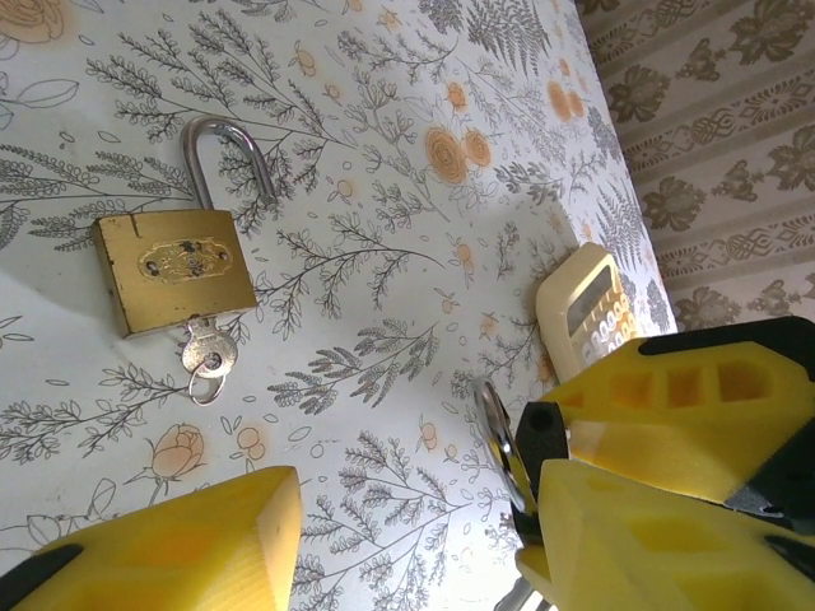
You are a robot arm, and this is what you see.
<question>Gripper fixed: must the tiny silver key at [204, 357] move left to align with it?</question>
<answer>no</answer>
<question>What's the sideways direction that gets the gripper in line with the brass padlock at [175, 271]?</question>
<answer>left</answer>
